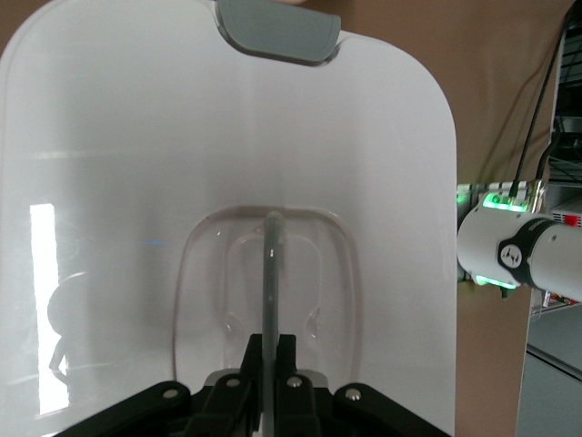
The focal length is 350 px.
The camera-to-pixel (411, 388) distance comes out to 7.9 inches.
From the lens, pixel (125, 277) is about 6.8 inches away.
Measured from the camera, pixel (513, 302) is 30.1 inches away.
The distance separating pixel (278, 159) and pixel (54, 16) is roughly 4.7 inches.
